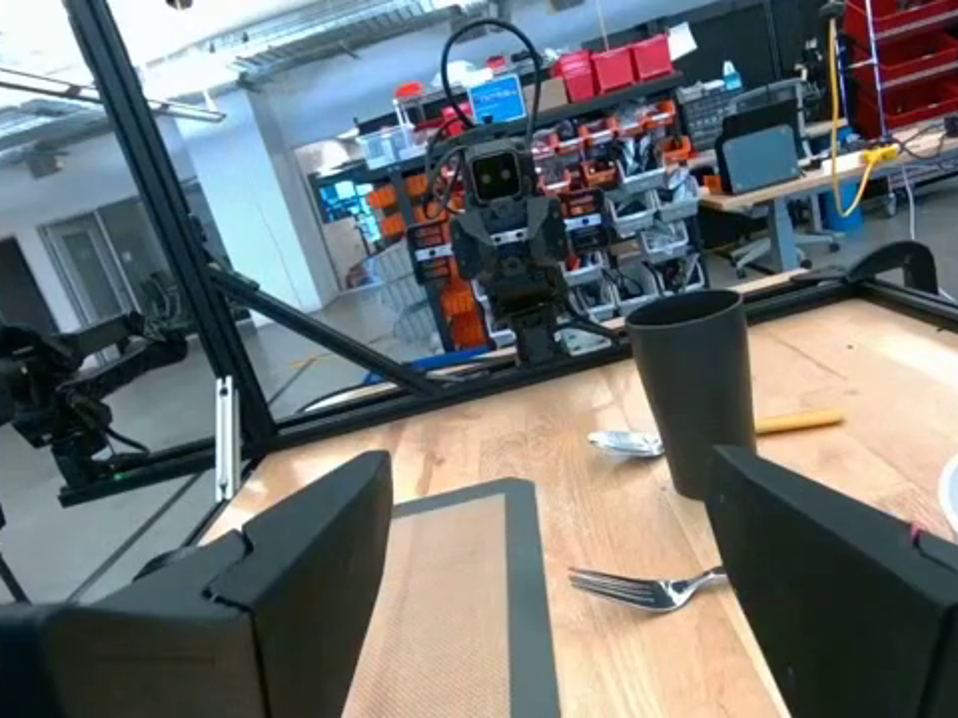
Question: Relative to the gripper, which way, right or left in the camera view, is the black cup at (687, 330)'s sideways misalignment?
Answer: Right

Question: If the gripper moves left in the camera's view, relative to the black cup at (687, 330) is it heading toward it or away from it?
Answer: Away from it

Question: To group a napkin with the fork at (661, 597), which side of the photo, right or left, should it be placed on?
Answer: Right

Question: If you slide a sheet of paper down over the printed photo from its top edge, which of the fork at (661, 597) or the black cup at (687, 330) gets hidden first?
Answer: The black cup

